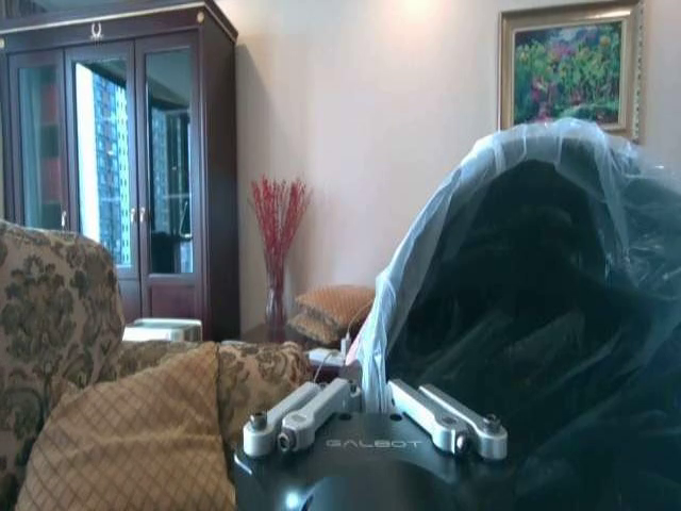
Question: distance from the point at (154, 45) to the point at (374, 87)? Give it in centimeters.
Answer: 139.5 centimeters

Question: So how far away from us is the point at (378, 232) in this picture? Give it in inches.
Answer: 91.8 inches

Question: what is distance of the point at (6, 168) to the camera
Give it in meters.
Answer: 2.319 meters

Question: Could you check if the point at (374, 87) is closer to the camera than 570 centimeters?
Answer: Yes

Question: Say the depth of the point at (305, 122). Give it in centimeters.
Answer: 241.9 centimeters

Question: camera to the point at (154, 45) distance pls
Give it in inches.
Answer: 84.1 inches

